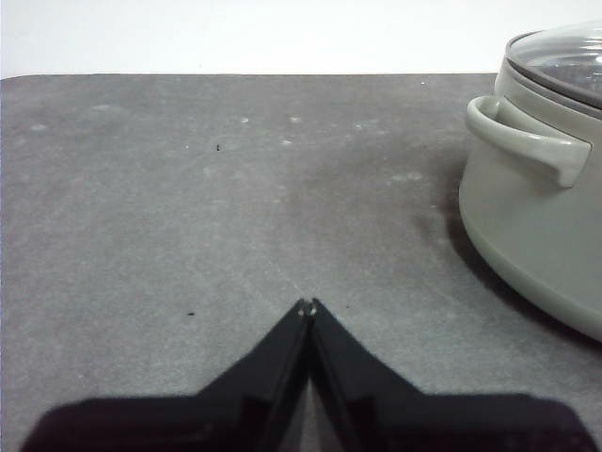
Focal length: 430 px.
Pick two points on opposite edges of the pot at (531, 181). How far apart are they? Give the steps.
Actual span ≈ 19.7 cm
Edge pixels: (530, 34), (530, 300)
Apparent span = 300 − 34 = 266 px
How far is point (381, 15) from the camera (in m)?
0.68
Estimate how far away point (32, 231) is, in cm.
33.7
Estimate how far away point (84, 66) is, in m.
0.68
